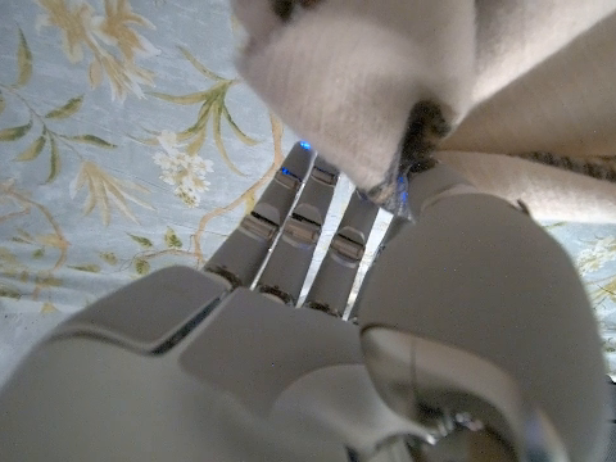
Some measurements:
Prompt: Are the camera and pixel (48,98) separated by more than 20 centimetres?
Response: Yep

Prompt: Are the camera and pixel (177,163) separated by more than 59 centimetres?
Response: Nope

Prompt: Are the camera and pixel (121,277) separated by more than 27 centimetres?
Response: Yep

